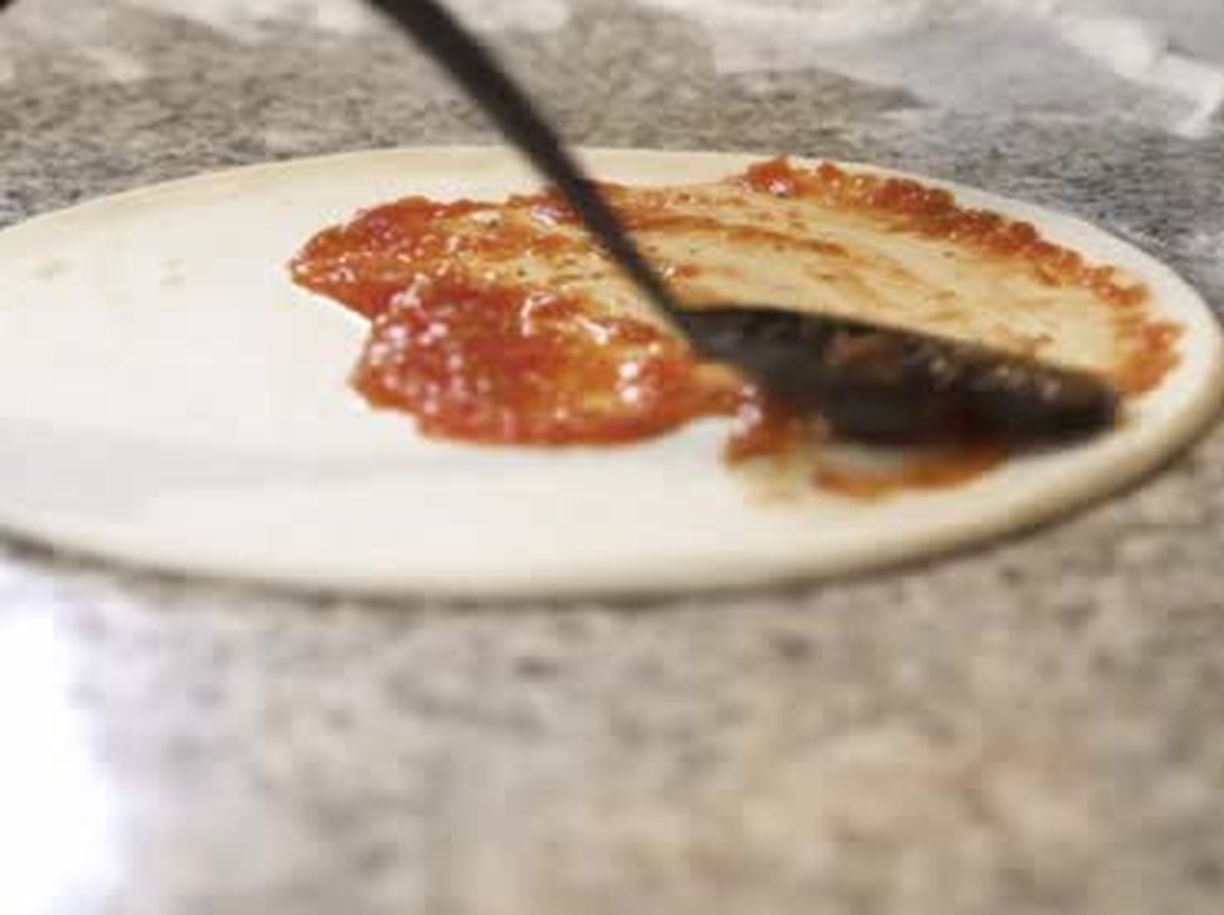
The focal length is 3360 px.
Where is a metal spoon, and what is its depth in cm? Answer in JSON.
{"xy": [738, 339], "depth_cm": 78.8}
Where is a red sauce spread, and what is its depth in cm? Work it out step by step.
Position in the image: (605, 359)
Opposite edges: (306, 286), (1169, 326)
Apparent size = √((1169 - 306)² + (326 - 286)²) = 864 px
Actual size ≈ 21.4 cm
Distance from the camera = focal length × actual size / apparent size = 3360 × 21.4 / 864 = 83.2 cm
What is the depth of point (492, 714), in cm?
66.7
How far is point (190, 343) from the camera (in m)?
0.824
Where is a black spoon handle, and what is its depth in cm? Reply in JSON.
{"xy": [466, 74], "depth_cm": 76.6}
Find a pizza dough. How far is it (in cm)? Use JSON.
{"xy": [336, 488], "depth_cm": 74.3}
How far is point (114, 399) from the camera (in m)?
0.789
